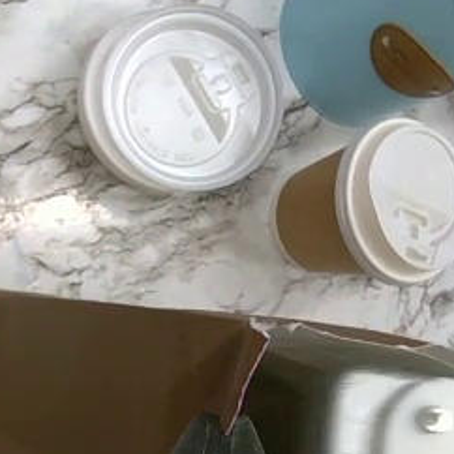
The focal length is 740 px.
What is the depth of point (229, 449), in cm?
12.2
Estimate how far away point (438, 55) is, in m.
0.388
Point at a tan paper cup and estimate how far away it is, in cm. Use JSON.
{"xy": [381, 209], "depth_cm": 37.4}
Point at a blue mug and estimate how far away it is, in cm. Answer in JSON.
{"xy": [402, 21], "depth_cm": 38.5}
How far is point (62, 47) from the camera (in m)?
0.386
